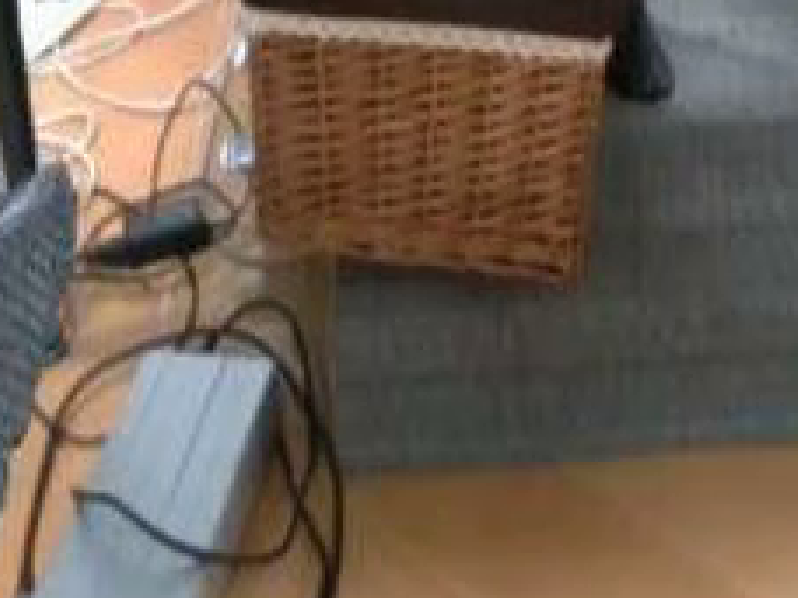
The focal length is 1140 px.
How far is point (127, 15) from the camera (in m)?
1.734
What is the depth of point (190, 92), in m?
1.555
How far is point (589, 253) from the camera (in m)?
1.065
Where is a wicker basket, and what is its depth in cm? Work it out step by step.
Pixel: (418, 145)
Opposite edges: (258, 126), (592, 163)
Size in the image = √((592 - 258)² + (163 - 126)²) = 336 px
Actual size ≈ 29.0 cm
Depth = focal length × actual size / size in the image = 1140 × 29.0 / 336 = 98.4 cm
